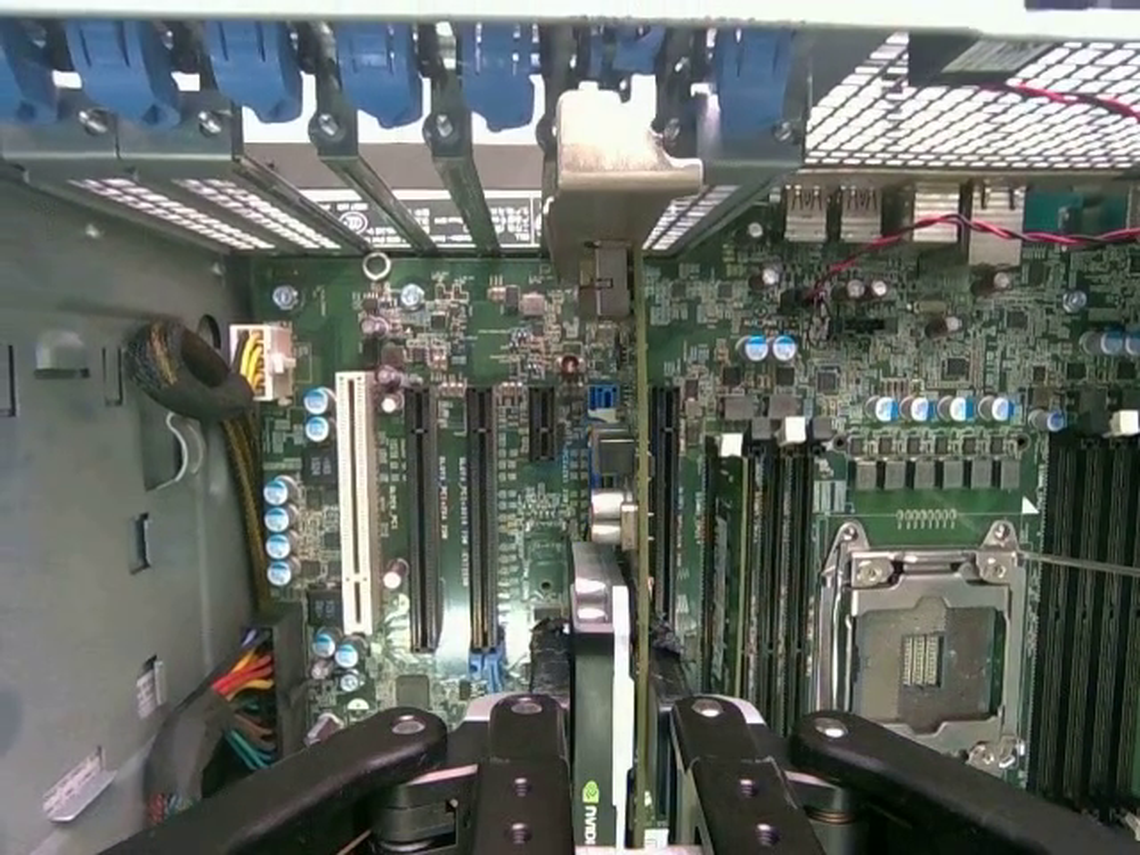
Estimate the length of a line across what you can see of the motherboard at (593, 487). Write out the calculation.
Physical span ≈ 30.3 cm
Opposite edges: (266, 467), (1126, 521)
Span in pixels = √((1126 − 266)² + (521 − 467)²) = 862 px
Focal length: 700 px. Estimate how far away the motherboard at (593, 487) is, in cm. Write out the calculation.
Depth = focal length × physical span / span in pixels = 700 × 30.3 / 862 = 24.6 cm
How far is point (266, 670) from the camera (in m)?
0.22
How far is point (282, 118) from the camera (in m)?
0.12
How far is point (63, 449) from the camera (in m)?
0.15
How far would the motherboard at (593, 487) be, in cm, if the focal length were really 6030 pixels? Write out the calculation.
Depth = focal length × physical span / span in pixels = 6030 × 30.3 / 862 = 212.0 cm
